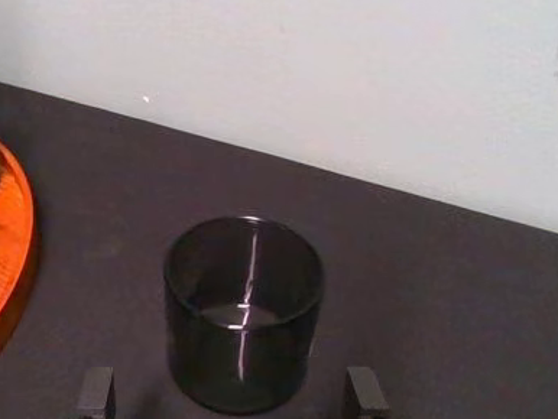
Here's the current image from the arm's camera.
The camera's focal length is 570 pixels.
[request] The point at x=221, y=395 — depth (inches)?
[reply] 9.4
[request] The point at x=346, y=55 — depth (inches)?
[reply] 14.9
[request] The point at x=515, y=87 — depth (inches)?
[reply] 14.1
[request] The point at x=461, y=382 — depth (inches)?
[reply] 11.0
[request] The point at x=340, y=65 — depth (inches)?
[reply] 15.1
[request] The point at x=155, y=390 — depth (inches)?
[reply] 9.9
